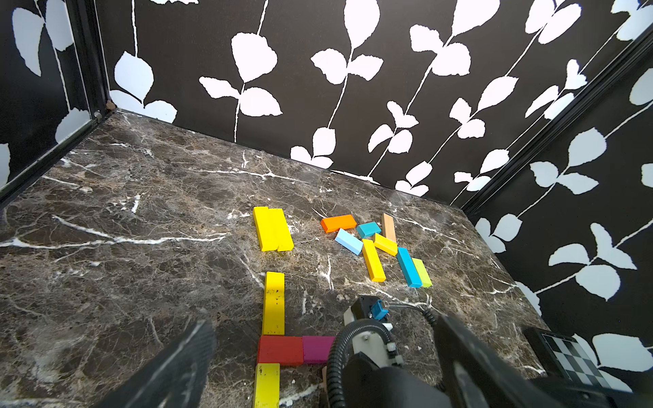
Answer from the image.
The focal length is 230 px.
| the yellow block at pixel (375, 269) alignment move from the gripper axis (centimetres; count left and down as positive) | [-11, 25] |
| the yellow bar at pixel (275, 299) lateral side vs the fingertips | left |
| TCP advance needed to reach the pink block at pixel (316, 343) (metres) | 0.14 |
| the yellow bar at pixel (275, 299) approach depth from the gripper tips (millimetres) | 184 |
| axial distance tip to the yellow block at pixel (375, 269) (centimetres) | 30 |
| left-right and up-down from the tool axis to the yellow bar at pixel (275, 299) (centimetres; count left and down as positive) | [7, 20] |
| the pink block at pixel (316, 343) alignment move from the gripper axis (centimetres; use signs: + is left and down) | [1, 24] |
